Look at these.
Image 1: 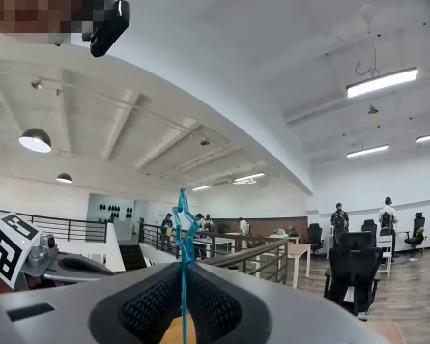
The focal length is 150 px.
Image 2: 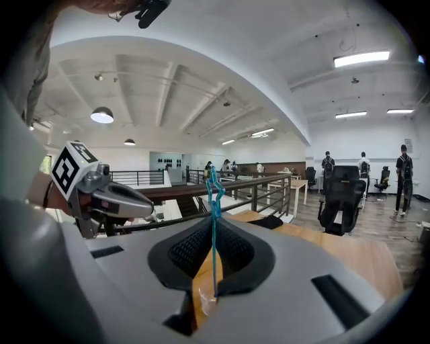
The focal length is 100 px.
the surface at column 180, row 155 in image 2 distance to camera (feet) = 22.6
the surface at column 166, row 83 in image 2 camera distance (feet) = 7.5
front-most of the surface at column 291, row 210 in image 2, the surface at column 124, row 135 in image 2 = surface at column 291, row 210 in image 2
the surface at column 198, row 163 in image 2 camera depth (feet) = 22.3
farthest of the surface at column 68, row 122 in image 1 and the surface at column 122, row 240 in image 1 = surface at column 122, row 240 in image 1
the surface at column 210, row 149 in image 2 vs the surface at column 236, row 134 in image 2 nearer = surface at column 236, row 134 in image 2
